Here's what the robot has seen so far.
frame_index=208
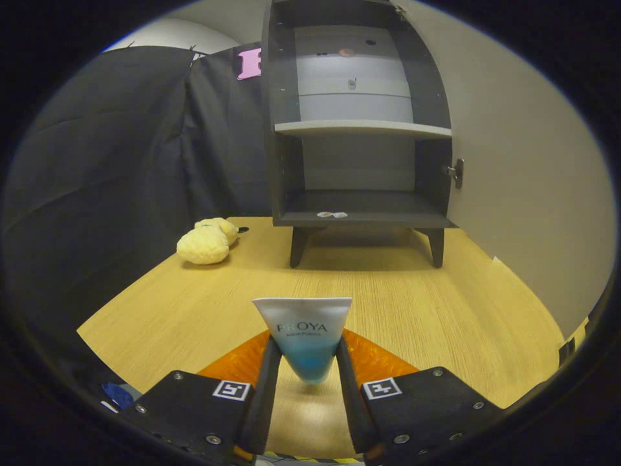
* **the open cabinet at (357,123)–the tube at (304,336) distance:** 0.354 m
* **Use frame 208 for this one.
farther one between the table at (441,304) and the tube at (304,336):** the table
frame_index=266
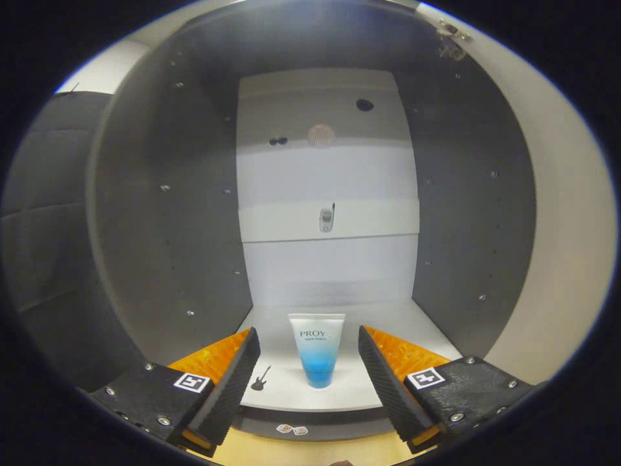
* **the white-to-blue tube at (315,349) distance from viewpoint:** 0.171 m
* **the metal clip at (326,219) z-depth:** 0.382 m
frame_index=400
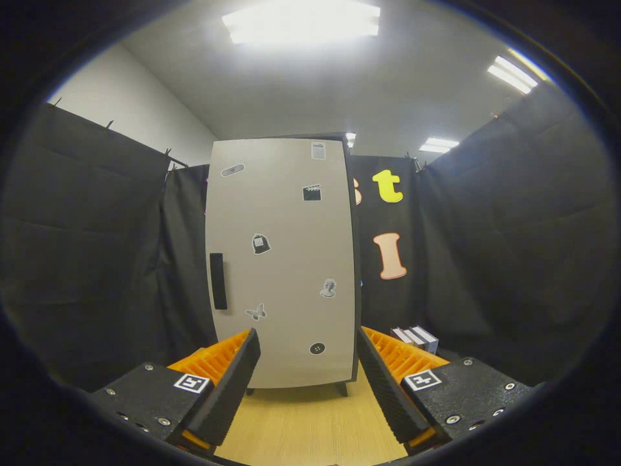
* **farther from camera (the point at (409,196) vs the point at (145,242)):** the point at (409,196)
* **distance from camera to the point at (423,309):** 1.106 m
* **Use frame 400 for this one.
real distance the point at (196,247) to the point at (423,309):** 1.402 m
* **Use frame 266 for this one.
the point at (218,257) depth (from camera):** 0.294 m
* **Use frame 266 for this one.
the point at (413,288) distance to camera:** 0.399 m
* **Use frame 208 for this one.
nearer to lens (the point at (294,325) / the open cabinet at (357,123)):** the point at (294,325)
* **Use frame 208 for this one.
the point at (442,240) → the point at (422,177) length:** 0.228 m
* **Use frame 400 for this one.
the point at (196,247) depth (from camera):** 1.029 m
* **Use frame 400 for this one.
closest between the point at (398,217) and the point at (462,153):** the point at (462,153)
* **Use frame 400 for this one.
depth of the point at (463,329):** 0.797 m
